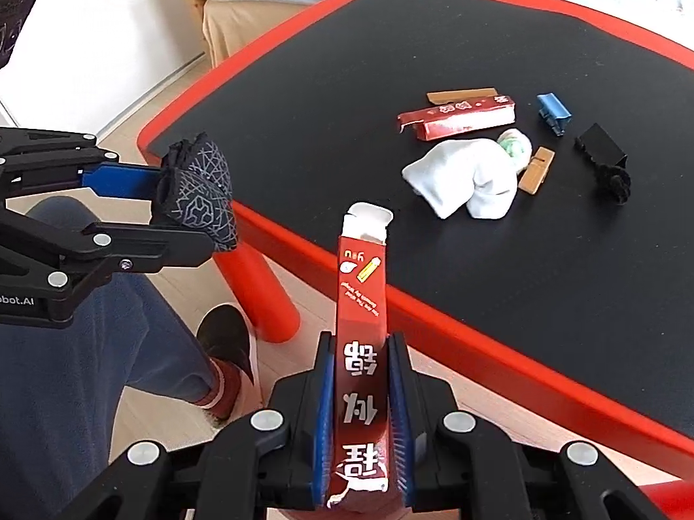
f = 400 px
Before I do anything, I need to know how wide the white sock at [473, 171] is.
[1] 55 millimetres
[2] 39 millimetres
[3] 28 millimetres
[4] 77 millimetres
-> 2
